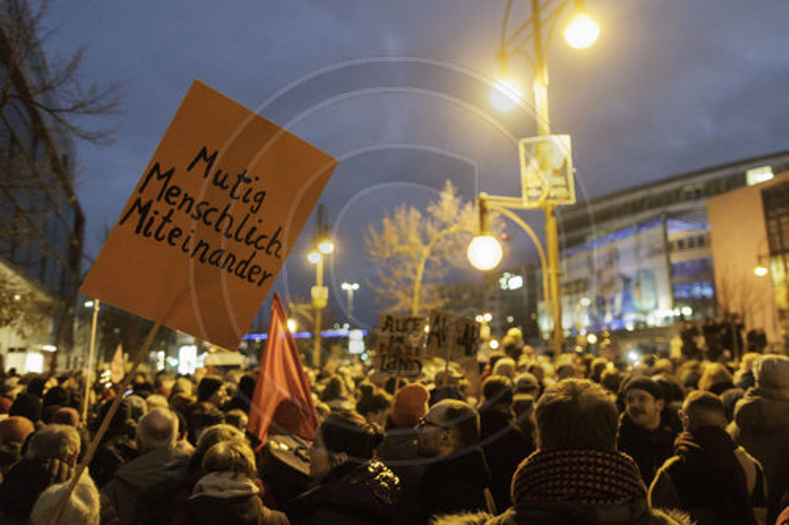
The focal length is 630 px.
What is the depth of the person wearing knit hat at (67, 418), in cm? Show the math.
Endpoints: (51, 416), (80, 421)
Actual span ≈ 28.3 cm
Span in pixels = sqrt((80 - 51)^2 + (421 - 416)^2) = 29 px
Distance from the camera = focal length * actual span / span in pixels = 630 * 28.3 / 29 = 614.8 cm
